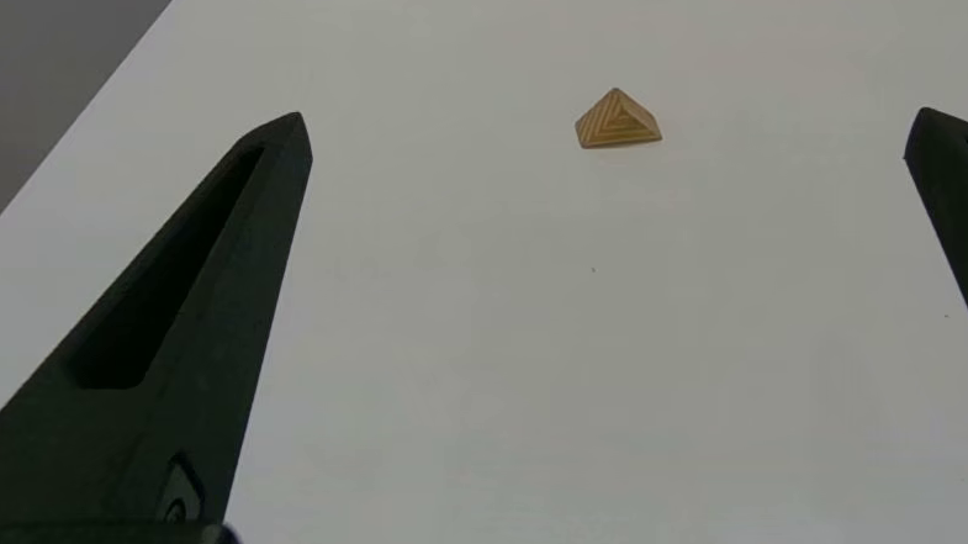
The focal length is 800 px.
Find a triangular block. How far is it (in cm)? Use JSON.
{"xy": [618, 123], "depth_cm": 46.0}
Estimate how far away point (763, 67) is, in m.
0.522
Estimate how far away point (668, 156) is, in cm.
45.3
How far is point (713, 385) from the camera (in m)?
0.337
